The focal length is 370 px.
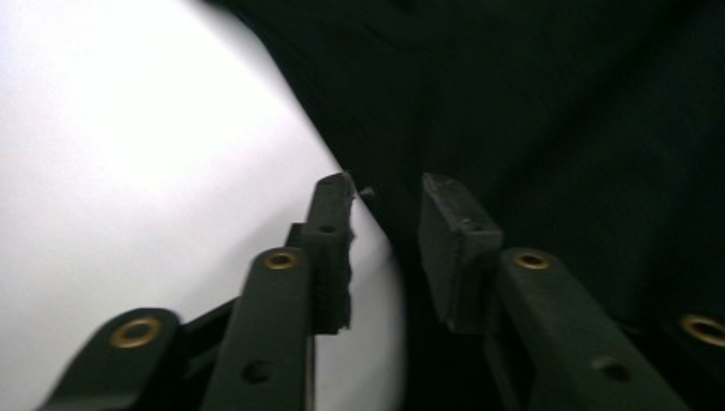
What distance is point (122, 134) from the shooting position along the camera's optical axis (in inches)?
5.64

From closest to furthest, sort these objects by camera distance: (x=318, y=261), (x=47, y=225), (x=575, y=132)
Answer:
(x=318, y=261), (x=47, y=225), (x=575, y=132)

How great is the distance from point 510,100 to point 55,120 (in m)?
0.186

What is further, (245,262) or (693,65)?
(693,65)

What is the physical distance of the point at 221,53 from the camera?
0.159 m

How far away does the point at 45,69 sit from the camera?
5.87 inches

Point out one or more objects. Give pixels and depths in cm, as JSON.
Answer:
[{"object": "dark fabric", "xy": [554, 129], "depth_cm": 16.3}]

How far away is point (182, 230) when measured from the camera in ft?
0.438

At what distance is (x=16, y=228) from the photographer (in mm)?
128

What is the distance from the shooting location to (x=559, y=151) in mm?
160

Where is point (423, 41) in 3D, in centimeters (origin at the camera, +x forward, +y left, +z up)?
(16.4, -2.7, 7.3)

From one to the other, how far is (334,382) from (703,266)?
15.3cm

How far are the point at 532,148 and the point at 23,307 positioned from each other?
0.642 ft

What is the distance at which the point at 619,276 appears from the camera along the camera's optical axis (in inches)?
5.64

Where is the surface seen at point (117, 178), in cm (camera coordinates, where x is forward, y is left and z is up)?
(13.7, 9.1, 1.0)

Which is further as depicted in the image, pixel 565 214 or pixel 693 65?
pixel 693 65

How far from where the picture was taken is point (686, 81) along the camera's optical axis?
0.581 ft
